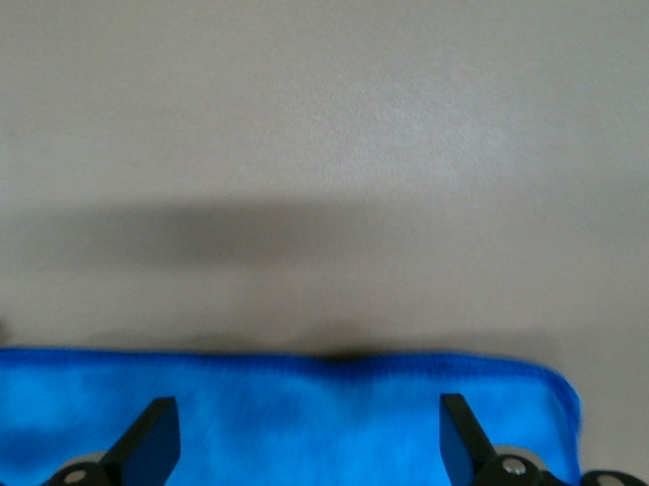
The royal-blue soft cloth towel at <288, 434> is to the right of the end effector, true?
no

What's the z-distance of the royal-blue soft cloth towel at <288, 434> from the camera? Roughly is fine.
20 centimetres

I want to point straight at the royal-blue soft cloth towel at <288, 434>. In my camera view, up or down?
down

